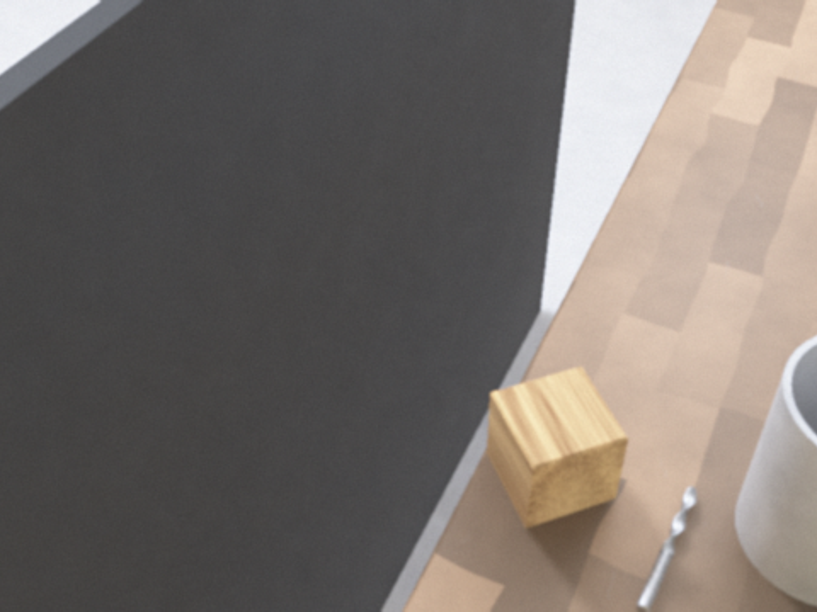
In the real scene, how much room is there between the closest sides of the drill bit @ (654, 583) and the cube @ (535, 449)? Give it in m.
0.027
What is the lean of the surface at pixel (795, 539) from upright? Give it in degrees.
0
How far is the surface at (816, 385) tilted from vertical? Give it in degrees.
0
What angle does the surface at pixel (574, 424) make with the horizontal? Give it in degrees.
0
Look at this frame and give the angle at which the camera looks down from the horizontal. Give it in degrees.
45
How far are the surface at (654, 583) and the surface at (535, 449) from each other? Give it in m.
0.074
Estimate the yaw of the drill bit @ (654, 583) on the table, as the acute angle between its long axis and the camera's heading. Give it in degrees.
29
